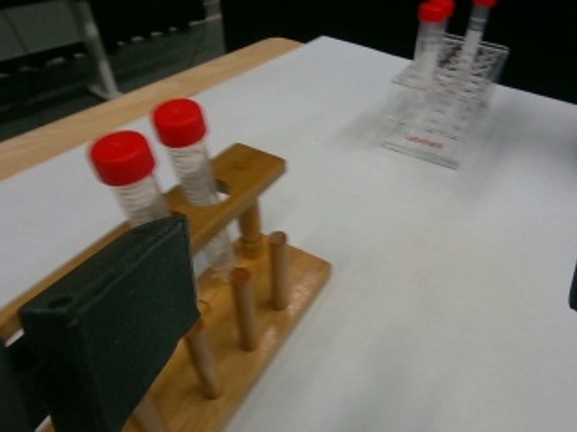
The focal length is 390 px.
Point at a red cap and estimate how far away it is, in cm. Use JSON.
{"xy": [120, 156], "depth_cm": 13.7}
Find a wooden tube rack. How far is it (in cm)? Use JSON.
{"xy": [248, 169], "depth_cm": 21.3}
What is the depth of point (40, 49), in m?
1.435
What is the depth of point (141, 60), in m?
2.008
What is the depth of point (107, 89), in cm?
162.2
